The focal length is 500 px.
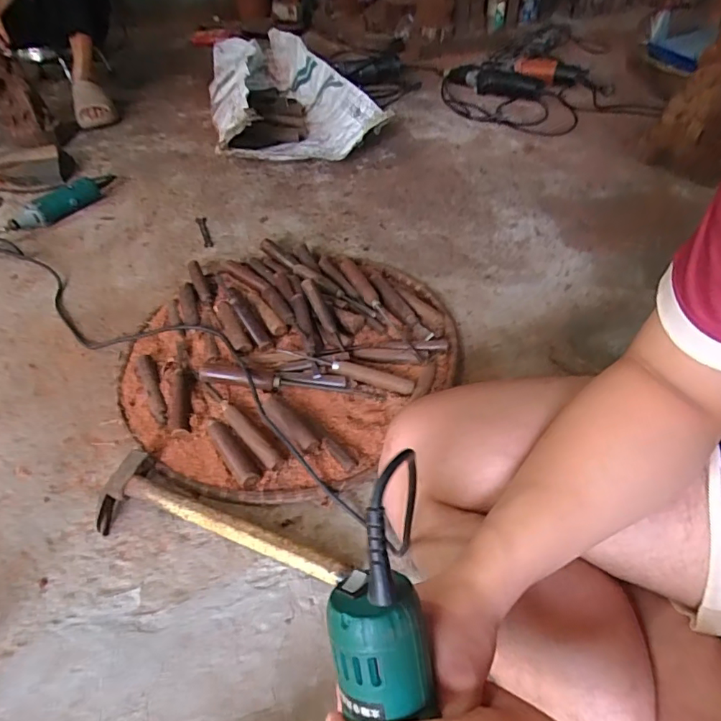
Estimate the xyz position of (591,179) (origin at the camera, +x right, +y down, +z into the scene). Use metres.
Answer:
(0.519, -0.406, 1.124)

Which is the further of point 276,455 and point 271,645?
point 276,455

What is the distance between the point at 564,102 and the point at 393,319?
0.970 metres

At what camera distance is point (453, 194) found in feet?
3.605

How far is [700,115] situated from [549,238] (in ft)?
1.308

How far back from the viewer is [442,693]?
273 millimetres

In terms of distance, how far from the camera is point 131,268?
0.914 metres

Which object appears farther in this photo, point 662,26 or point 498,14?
point 498,14

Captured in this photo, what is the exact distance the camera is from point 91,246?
93.6cm

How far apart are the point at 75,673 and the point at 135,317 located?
1.718 ft

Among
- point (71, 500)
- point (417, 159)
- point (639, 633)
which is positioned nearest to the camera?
point (639, 633)

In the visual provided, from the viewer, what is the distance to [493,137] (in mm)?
1259

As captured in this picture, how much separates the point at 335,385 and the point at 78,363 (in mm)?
393

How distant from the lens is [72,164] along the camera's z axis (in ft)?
3.529

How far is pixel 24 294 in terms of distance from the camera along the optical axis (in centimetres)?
83.9

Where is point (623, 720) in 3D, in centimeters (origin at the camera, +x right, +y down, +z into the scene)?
(18.6, 25.5, 35.4)

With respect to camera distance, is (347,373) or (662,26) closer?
(347,373)

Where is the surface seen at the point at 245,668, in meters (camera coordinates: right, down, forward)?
(-0.108, 0.292, 0.473)

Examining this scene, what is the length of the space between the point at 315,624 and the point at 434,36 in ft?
5.820

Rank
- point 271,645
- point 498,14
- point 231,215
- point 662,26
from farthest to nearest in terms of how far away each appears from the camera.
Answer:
1. point 498,14
2. point 662,26
3. point 231,215
4. point 271,645

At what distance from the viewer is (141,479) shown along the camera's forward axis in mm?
586

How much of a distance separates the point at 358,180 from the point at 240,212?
277 mm

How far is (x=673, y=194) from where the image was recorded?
3.422ft
